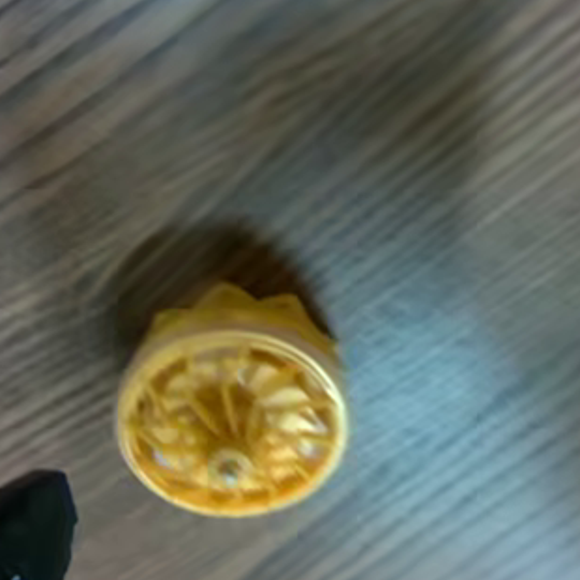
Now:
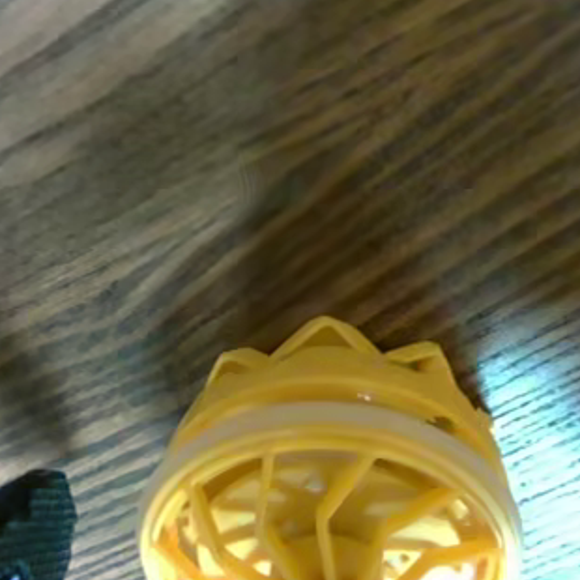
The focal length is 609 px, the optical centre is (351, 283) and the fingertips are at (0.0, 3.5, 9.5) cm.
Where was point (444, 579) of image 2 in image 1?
[301, 424]
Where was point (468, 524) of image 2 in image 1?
[311, 386]
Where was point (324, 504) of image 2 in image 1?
[225, 381]
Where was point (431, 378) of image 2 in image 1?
[291, 312]
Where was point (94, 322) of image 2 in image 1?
[72, 302]
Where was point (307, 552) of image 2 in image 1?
[218, 410]
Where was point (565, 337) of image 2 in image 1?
[387, 273]
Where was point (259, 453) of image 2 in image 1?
[184, 354]
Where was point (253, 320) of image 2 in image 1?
[176, 291]
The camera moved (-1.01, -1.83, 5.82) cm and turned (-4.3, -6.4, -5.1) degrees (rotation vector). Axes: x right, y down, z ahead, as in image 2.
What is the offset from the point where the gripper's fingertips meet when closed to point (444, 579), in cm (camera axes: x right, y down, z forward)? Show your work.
In image 1: (301, 424)
Lens distortion: small
Corrected for the turn = (301, 424) rotated by (4.3, 6.4, 5.1) degrees = (359, 374)
Parallax in y = 374 - 579 = -205 px
Pixels from centre = 374 - 283 = 91 px
Depth = (focal length * move down - pixels from centre * move ahead) / parallax = (609 * (-1.83) - 91 * 5.82) / (-205) = (-1114.47 - 529.62) / (-205) = -1644.09 / (-205) = 8.0 cm
Right of the camera = (x - centre x) * depth / focal length = (444 - 351) * 8.0 / 609 = 1.2 cm
Down from the camera = (y - centre y) * depth / focal length = (579 - 283) * 8.0 / 609 = 3.9 cm
Offset = (right, down, depth) - fingertips = (1.2, 3.9, 8.0) - (0.0, 3.5, 9.5) = (1.2, 0.4, -1.5) cm
Between the fingers? yes
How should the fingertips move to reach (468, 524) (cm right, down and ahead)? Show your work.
In image 1: (311, 386)
Lens distortion: small
Corrected for the turn = (311, 386) rotated by (4.3, 6.4, 5.1) degrees = (372, 338)
Parallax in y = 338 - 524 = -186 px
Pixels from centre = 338 - 283 = 55 px
Depth = (focal length * move down - pixels from centre * move ahead) / parallax = (609 * (-1.83) - 55 * 5.82) / (-186) = (-1114.47 - 320.1) / (-186) = -1434.57 / (-186) = 7.7 cm
Right of the camera = (x - centre x) * depth / focal length = (468 - 351) * 7.7 / 609 = 1.5 cm
Down from the camera = (y - centre y) * depth / focal length = (524 - 283) * 7.7 / 609 = 3.0 cm
Offset = (right, down, depth) - fingertips = (1.5, 3.0, 7.7) - (0.0, 3.5, 9.5) = (1.5, -0.5, -1.8) cm
Between the fingers? maybe
